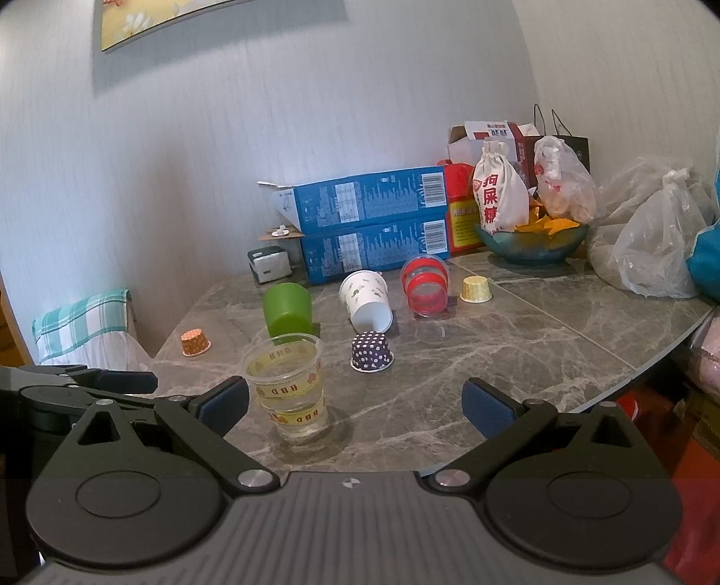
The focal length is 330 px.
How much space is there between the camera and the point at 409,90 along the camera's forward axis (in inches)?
32.04

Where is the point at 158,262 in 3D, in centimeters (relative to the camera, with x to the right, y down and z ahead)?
(-56.3, -10.4, 84.0)

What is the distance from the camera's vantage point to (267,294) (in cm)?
46.6

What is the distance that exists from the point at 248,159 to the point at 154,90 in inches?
14.73

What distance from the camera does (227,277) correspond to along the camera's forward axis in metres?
0.892

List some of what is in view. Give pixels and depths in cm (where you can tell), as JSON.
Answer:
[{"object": "grey marbled tabletop", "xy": [495, 356], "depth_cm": 33.5}, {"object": "green ribbed plastic cup", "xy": [288, 309], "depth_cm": 42.1}, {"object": "white printed paper cup", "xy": [367, 302], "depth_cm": 41.1}, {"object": "red-banded clear cup", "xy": [425, 288]}]

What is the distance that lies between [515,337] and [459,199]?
1.332 ft

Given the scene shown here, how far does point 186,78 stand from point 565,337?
102.8cm

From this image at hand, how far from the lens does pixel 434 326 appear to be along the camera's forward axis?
42.3 cm

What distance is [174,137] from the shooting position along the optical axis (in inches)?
29.24

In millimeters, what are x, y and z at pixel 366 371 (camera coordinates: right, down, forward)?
(11, 78, 357)

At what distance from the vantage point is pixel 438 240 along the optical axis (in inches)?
27.00

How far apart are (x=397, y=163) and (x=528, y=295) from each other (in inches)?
22.96

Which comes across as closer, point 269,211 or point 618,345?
point 618,345

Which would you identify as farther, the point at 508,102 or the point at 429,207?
the point at 508,102

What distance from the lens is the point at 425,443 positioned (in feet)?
0.801

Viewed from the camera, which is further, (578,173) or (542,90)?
(542,90)

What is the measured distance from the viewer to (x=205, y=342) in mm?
478
